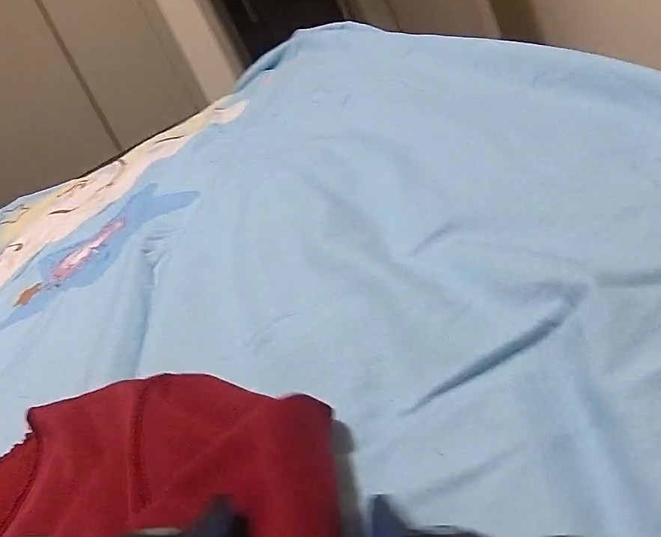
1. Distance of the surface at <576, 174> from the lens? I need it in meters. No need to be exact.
0.26 m
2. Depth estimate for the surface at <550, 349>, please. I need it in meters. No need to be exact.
0.18 m
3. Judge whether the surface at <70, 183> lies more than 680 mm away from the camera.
Yes
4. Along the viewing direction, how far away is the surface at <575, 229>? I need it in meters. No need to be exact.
0.23 m
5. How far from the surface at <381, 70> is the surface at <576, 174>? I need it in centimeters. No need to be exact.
37 cm
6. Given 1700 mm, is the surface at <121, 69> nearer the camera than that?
No
